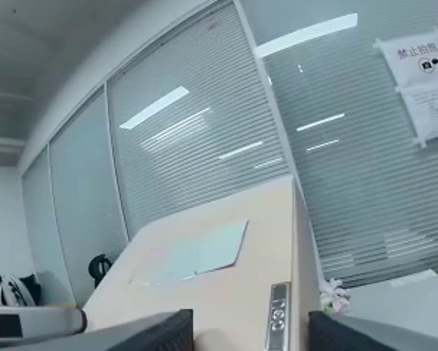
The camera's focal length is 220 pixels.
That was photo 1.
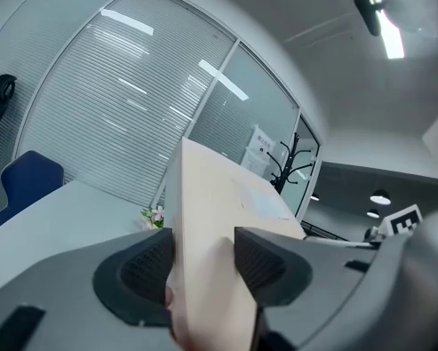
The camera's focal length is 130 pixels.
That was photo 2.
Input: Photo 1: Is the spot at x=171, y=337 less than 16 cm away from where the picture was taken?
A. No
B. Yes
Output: B
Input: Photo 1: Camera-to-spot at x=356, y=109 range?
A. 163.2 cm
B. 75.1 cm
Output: B
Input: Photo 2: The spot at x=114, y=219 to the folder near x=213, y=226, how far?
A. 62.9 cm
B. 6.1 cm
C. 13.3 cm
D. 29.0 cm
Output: A
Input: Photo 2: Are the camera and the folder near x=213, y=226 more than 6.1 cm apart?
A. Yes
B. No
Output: A
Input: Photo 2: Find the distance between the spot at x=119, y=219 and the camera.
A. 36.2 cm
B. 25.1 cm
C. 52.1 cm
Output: C
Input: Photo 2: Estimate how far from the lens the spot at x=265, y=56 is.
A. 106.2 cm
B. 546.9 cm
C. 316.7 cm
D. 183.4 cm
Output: A
